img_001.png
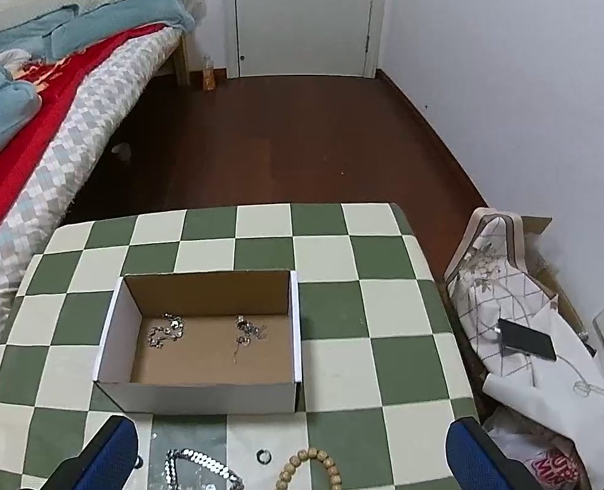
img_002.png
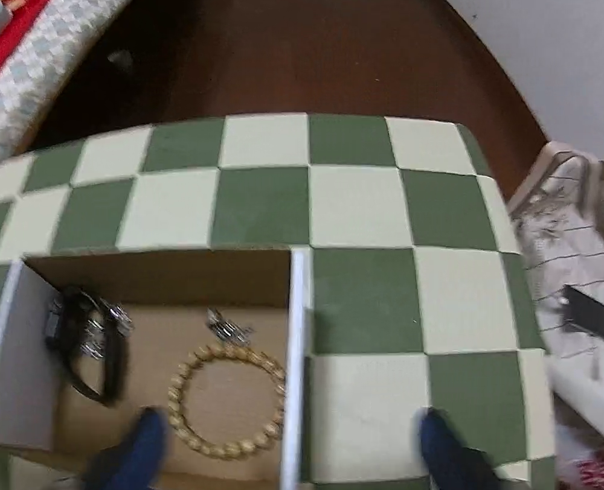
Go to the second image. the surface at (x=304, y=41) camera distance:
123 centimeters
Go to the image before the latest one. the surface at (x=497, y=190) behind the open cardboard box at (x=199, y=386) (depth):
85 centimeters
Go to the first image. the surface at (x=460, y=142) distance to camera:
135 centimeters
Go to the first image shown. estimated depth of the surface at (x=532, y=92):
86 centimeters
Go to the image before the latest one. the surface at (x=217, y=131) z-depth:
161 centimeters
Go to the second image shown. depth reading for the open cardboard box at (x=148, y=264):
20 centimeters
